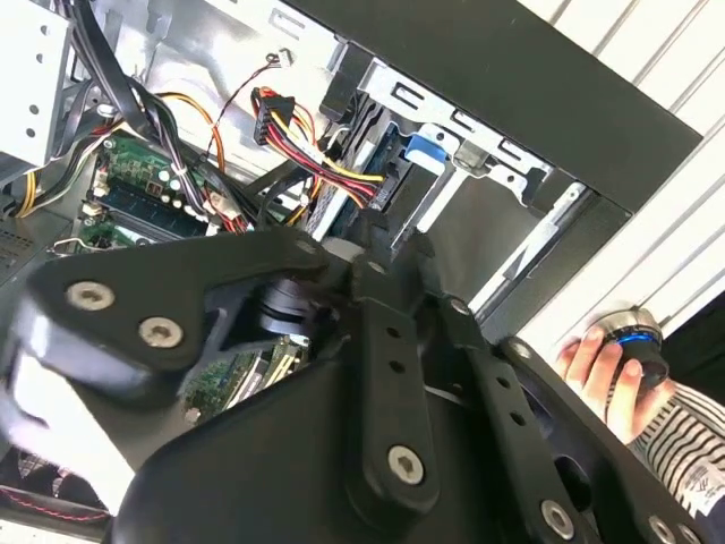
Estimate the real-world distance between pixel 576,313 and pixel 463,130. (in mm)
333 mm
Tell which is farther away: pixel 186,304 or pixel 620,224.
pixel 620,224
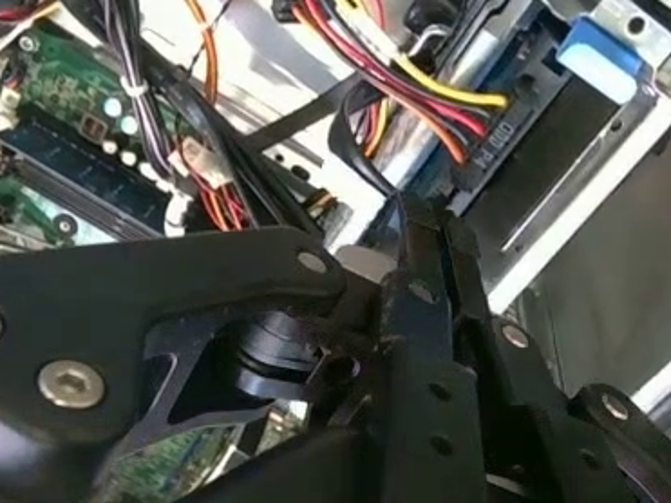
Estimate the real-world distance between pixel 192,404 and pixel 270,66. (in mm)
240 mm
Tell which is farther away: pixel 330,109 or pixel 192,404.
pixel 330,109
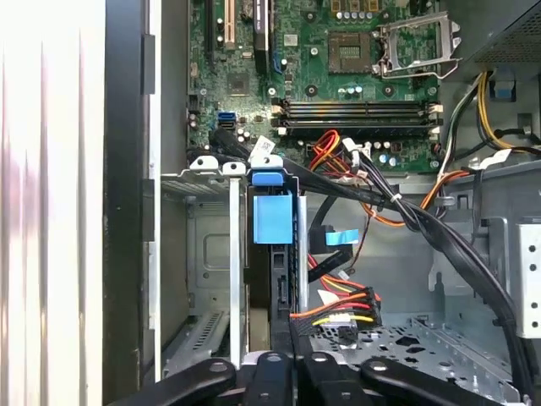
Estimate the real-world distance between pixel 345,350 and pixel 451,222. (in mm)
143 mm
Tell which is farther away: pixel 345,350 or pixel 83,194.
pixel 83,194
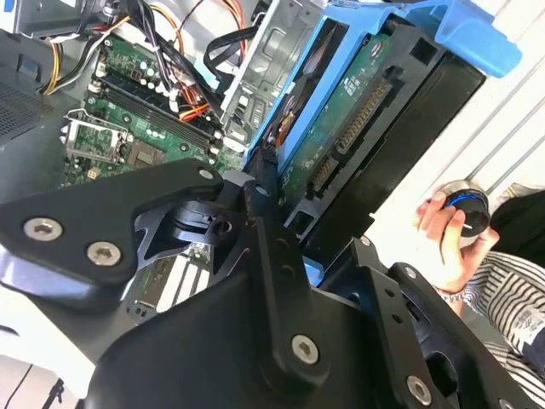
Estimate the real-world distance between pixel 381,220 and pixel 117,110. (in mm)
385 mm
Tell which is farther away: pixel 381,220 or pixel 117,110.
pixel 381,220
